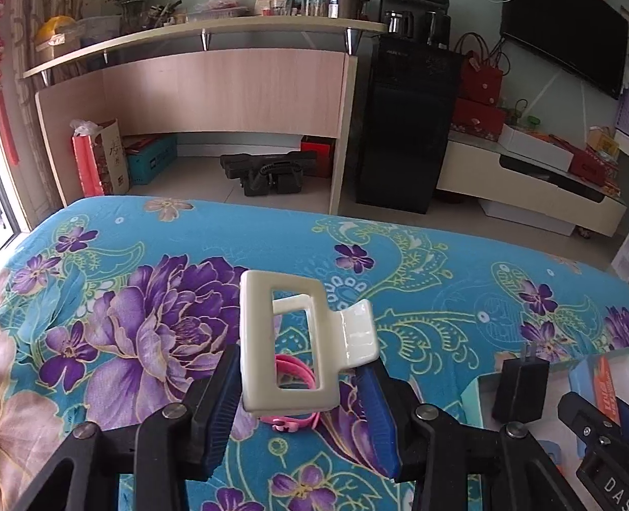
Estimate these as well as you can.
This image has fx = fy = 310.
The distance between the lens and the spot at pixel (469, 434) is 6.6 cm.
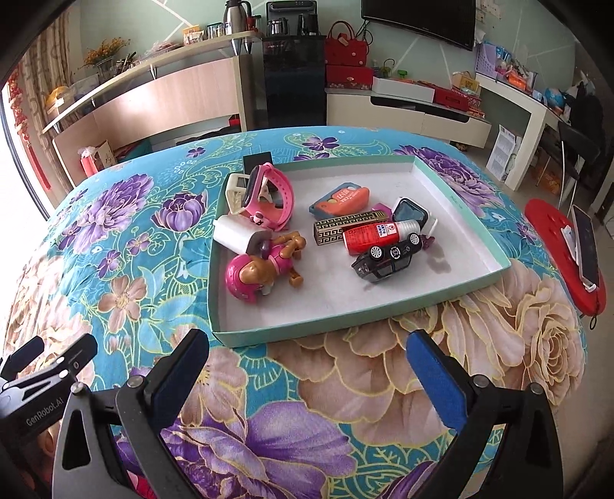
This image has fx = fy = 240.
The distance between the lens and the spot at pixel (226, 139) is 42.1 cm.
